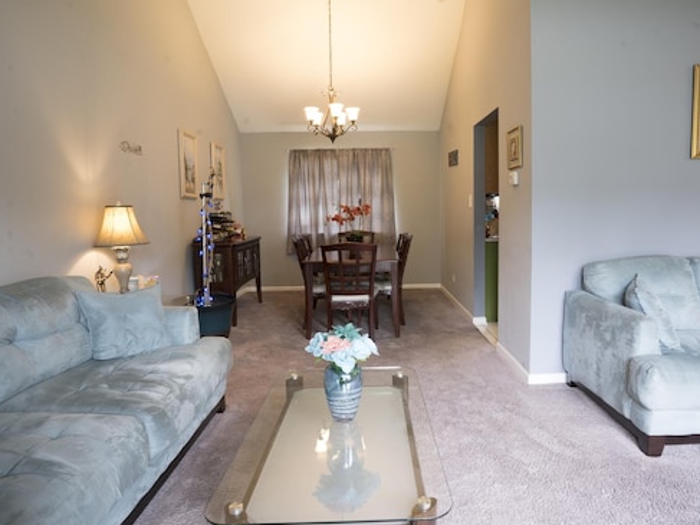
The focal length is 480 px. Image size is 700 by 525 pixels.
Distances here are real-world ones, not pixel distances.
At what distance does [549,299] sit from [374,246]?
1.52 meters

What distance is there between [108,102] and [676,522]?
160 inches

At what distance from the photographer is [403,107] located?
6568mm

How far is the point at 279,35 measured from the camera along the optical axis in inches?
211

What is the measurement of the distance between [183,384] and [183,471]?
40 centimetres

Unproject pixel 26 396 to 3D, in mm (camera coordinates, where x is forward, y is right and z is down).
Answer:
(2114, -1314, 545)

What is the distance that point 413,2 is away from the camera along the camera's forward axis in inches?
194

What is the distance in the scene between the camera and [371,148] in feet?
23.5

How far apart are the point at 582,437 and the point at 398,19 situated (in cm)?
449

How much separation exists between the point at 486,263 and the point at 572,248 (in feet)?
5.74

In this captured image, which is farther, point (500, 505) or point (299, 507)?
point (500, 505)

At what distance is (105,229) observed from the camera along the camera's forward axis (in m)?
3.31

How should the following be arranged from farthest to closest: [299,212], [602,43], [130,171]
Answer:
[299,212]
[130,171]
[602,43]

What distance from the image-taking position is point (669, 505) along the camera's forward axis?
1.85 metres

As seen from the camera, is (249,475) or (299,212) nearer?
(249,475)

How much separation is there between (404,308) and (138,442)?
4.19m

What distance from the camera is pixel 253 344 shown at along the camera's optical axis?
14.5ft

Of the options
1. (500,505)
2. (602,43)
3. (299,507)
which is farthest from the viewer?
(602,43)

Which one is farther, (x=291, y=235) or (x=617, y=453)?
(x=291, y=235)

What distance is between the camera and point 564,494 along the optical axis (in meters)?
1.96

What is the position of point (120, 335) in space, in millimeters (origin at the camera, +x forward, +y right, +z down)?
(2642, -1188, 380)

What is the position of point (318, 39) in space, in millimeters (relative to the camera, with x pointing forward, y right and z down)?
(5396, -342, -2494)

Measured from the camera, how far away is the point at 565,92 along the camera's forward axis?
3.02m
